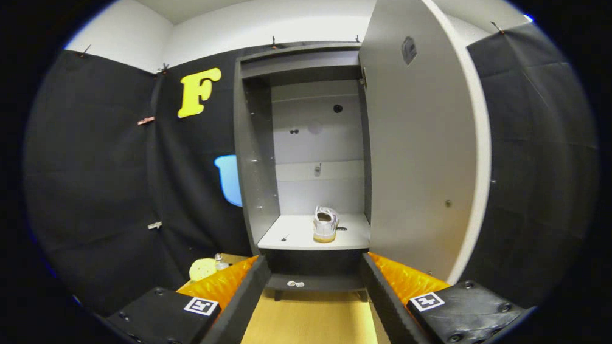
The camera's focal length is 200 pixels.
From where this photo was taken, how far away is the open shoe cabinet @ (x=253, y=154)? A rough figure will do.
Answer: 575 mm.
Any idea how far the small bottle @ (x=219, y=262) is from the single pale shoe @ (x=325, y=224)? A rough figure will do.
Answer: 452 mm.
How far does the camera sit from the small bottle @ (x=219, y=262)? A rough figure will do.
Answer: 635 mm.
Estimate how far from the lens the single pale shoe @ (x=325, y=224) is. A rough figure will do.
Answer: 545 mm.
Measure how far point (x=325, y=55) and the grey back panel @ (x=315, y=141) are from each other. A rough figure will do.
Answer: 417 mm.
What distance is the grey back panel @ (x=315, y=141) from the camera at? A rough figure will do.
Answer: 772 mm.
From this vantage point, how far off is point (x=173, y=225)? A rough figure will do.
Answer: 899 mm.
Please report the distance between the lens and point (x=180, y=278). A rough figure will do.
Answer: 842 mm.
